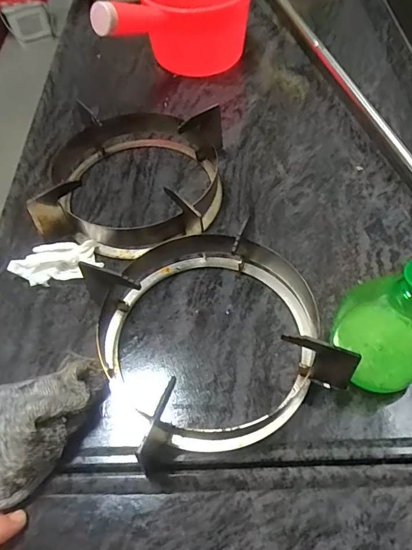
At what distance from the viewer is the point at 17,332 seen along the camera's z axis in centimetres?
41.3

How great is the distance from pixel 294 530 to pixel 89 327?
25.5 centimetres

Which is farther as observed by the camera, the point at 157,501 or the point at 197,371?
the point at 197,371

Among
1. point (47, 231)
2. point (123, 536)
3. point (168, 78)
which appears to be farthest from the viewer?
point (168, 78)

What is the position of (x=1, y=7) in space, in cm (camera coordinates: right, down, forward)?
(-107.8, -140.8, 216.0)

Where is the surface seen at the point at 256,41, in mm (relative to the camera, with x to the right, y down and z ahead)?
(83, -388, 683)

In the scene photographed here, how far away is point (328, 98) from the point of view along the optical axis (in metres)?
0.598

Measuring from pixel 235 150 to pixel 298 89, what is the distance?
172 millimetres

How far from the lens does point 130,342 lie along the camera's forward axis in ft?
1.324

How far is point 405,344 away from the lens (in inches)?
14.37

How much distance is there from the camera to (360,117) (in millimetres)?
571

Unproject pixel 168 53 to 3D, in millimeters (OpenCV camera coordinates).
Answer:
(-59, -343, 636)

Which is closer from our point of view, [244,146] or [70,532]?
[70,532]

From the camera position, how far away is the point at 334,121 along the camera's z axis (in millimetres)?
575

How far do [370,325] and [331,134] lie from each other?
30.1cm

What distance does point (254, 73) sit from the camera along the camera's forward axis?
0.645m

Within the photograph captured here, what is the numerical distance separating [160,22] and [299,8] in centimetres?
34.4

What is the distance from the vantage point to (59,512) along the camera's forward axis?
0.324 meters

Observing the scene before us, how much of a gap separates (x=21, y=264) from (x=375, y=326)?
365 millimetres

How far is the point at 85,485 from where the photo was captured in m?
0.333

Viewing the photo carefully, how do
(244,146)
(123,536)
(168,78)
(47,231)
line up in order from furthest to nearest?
(168,78) → (244,146) → (47,231) → (123,536)

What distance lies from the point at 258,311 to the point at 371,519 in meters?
0.196

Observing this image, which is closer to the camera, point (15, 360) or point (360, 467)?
point (360, 467)
